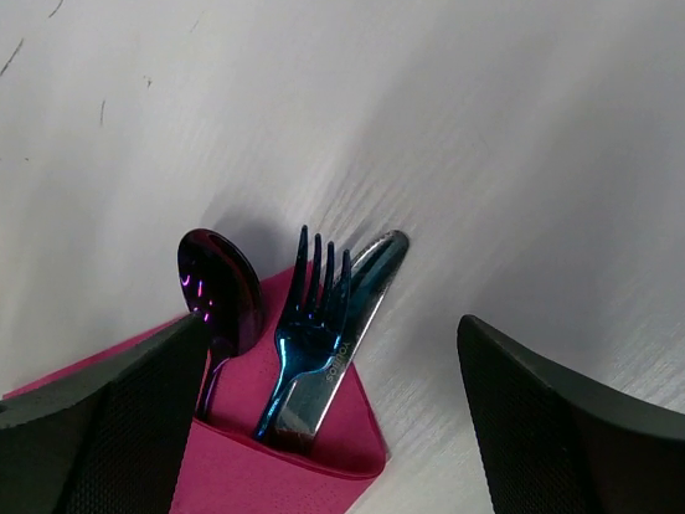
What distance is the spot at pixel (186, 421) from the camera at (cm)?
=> 13.1cm or so.
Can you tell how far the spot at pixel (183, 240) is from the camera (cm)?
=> 16.8cm, roughly.
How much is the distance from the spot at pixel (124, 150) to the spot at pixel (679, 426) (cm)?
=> About 20.5cm, straight-line.
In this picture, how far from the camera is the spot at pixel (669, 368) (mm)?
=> The camera is 130mm from the spot at pixel (669, 368).
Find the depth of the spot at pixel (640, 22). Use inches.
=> Maybe 5.0in.
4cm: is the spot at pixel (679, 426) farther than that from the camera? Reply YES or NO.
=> YES
